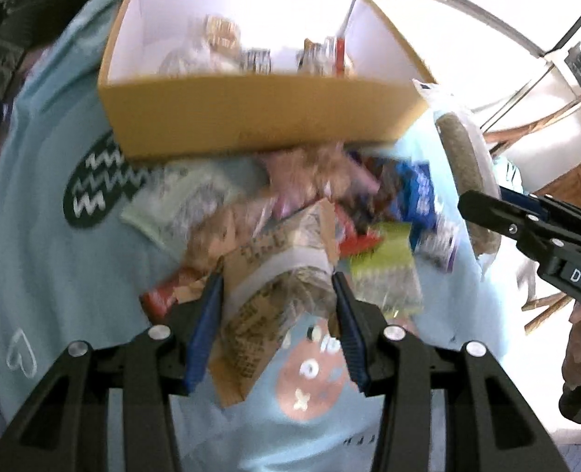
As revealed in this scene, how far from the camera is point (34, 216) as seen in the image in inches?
8.59

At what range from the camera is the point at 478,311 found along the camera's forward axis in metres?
0.313

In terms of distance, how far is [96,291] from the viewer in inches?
8.76

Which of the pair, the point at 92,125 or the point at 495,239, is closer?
the point at 495,239

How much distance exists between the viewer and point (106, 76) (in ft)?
0.531

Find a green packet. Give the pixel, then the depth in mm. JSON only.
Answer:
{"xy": [387, 273], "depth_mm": 282}

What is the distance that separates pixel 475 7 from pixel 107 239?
77.3 cm

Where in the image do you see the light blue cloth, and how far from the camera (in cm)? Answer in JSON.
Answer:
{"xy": [44, 264], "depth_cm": 21.1}

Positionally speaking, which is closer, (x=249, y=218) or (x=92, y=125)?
(x=249, y=218)

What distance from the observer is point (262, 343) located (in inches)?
4.15

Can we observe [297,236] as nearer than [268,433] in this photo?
Yes

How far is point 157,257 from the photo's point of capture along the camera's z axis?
0.247 meters

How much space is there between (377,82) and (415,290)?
212mm

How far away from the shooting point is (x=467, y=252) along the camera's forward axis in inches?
13.14

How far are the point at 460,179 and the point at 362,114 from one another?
0.150 metres

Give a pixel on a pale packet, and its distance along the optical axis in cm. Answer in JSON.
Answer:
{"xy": [178, 199], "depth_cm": 24.8}

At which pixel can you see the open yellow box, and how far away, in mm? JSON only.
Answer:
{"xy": [257, 116], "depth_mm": 234}

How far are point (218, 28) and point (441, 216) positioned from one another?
361 mm

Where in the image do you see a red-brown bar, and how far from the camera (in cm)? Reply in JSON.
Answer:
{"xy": [164, 296], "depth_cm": 22.8}

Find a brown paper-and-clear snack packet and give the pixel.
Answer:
[271,287]

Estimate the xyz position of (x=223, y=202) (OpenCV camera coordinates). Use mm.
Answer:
(-64, -32, 267)

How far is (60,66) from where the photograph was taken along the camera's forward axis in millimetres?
230

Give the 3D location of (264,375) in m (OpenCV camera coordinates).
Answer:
(-0.022, 0.130, 0.240)
